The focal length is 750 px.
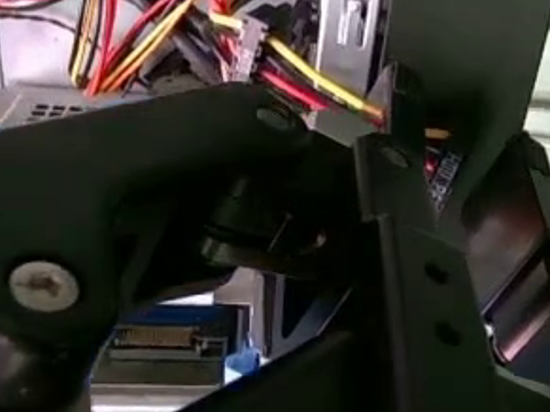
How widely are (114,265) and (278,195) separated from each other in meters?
0.034

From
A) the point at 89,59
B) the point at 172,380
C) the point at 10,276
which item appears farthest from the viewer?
the point at 89,59

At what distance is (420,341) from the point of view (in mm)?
80

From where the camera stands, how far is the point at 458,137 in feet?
0.533

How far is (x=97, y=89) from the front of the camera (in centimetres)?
27.6

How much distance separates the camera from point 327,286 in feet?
0.369

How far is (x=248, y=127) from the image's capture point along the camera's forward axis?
4.31 inches

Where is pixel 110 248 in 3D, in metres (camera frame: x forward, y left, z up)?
(0.081, 0.017, -0.004)

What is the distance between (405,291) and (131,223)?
0.033m

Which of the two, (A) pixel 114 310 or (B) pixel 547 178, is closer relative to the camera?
(A) pixel 114 310

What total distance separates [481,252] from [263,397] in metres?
0.077

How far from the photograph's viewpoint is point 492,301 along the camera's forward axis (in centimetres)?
12.9

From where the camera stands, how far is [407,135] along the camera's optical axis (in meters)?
0.134

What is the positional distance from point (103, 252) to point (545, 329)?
69 mm

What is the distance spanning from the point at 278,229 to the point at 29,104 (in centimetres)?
22.7

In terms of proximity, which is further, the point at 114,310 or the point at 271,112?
the point at 271,112

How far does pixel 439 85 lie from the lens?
15.8cm

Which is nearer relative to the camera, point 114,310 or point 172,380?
point 114,310

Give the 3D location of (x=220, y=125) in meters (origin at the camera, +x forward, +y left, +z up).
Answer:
(0.107, 0.007, 0.011)

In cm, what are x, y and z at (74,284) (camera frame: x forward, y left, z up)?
(7.5, 1.9, -0.7)

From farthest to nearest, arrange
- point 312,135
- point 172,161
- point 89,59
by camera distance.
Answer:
point 89,59 → point 312,135 → point 172,161

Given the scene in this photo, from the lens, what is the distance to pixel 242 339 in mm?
223
